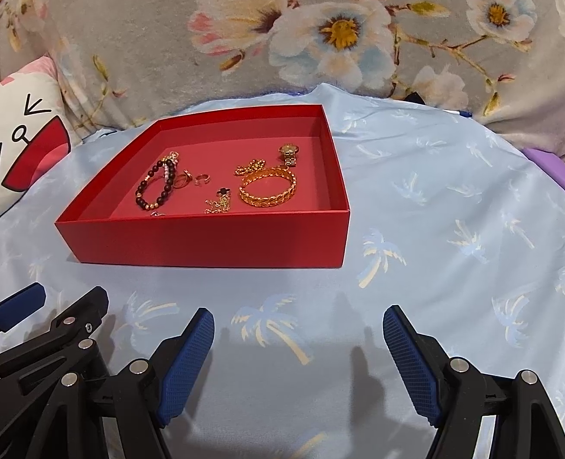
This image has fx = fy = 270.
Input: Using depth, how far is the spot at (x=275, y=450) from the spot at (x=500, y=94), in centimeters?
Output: 63.7 cm
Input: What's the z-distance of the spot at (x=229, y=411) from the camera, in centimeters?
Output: 11.1 cm
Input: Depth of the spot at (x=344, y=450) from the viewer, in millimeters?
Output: 91 mm
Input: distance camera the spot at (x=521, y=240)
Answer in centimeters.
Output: 18.7 cm
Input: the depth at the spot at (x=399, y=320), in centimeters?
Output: 9.1 cm
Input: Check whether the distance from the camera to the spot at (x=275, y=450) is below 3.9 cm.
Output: nope
